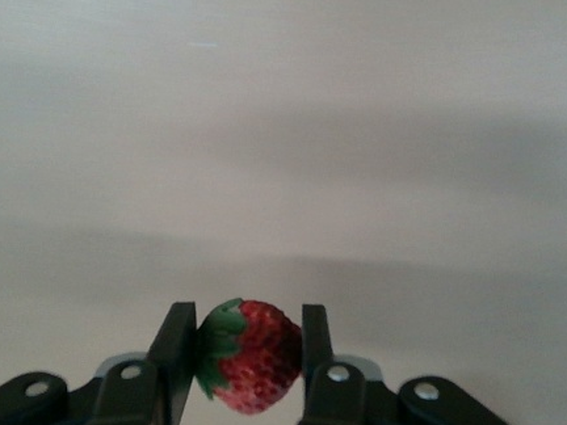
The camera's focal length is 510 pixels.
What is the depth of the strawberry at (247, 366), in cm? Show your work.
Real size ≈ 3.1 cm
Opposite edges: (243, 413), (255, 301)
Apparent size = √((255 - 243)² + (413 - 301)²) = 113 px
Depth = focal length · real size / apparent size = 510 · 3.1 / 113 = 14.0 cm
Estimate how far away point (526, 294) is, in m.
0.226
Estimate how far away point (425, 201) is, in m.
0.221
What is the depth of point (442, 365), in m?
0.233
